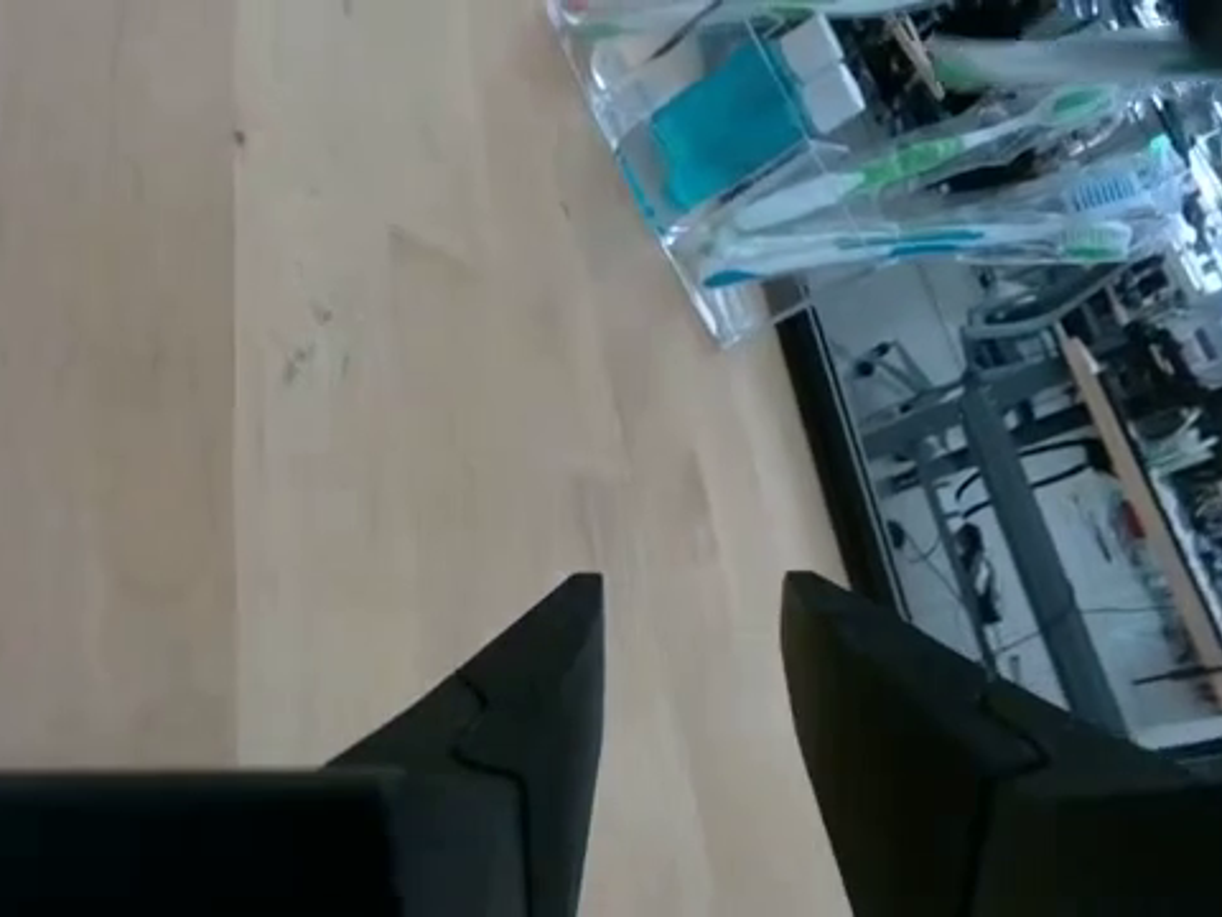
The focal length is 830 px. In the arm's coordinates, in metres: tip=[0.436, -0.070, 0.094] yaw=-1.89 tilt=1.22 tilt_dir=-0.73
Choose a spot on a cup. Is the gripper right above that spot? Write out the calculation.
Cup: pixel (775, 141)
Where the gripper would land: (311, 769)
Gap right in the image ~ 0.107 m
Gap up in the image ~ 0.275 m
Image right, in the arm's axes = (cos(yaw), sin(yaw)) = (cos(-1.89), sin(-1.89)) = (-0.314, -0.949)
Image up, in the arm's axes = (-sin(yaw), cos(yaw)) = (0.949, -0.314)
Move = gap right * image right + gap up * image up = 0.107 * (-0.314, -0.949) + 0.275 * (0.949, -0.314) = (0.227, -0.188) m
Goal = tip + move = (0.436, -0.070) + (0.227, -0.188) = (0.663, -0.258) m
Distance to move = sqrt(0.227**2 + (-0.188)**2) = 0.295 m
Lined up (within 0.02 m)? 0.295 >= 0.02, so no
